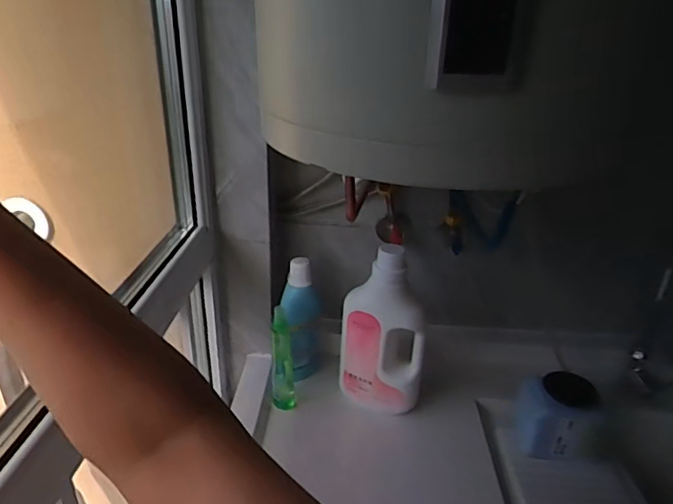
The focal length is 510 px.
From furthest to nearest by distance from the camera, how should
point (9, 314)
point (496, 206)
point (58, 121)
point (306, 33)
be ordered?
point (58, 121)
point (496, 206)
point (306, 33)
point (9, 314)

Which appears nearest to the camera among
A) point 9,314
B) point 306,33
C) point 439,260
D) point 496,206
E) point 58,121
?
point 9,314

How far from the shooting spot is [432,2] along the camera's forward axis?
420mm

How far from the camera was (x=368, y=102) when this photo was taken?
0.505m

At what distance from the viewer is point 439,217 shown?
0.988 metres

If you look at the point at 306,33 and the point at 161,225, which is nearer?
the point at 306,33

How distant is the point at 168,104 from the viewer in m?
0.811

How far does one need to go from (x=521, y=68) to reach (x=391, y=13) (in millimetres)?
126

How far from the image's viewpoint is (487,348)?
0.989 m

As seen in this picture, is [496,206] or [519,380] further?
[519,380]

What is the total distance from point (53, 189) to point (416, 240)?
71.2cm

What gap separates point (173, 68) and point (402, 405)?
0.678 metres

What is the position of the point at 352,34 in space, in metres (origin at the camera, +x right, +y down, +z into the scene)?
(0.016, -0.216, 0.507)

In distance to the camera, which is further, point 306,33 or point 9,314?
point 306,33

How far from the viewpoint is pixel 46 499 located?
45.5 centimetres

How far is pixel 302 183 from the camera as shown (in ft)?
3.195

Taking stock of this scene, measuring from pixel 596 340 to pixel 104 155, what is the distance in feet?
3.141

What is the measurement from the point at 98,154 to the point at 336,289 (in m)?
0.520

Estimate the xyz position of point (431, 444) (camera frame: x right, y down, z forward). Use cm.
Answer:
(16.6, 33.6, 89.1)

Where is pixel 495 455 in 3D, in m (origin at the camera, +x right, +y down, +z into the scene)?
(0.272, 0.350, 0.875)

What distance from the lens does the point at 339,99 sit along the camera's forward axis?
52.9cm

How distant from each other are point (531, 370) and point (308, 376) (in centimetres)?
42.7

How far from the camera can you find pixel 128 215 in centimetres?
92.3
